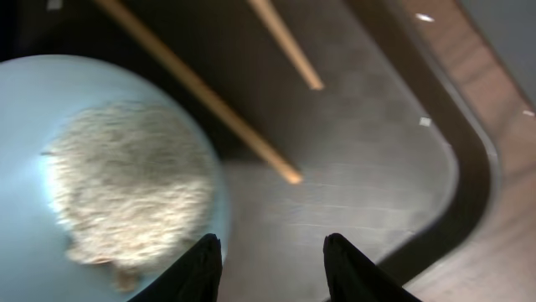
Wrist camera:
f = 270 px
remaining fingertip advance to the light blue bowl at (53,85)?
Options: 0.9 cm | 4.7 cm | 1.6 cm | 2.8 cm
4.7 cm
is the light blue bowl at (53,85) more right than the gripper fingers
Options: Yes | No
No
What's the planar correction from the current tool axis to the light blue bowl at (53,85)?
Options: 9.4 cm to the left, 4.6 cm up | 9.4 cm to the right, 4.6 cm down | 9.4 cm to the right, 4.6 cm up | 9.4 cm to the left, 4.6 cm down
9.4 cm to the left, 4.6 cm up
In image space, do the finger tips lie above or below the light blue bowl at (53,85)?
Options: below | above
below
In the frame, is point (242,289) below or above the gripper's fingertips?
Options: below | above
below
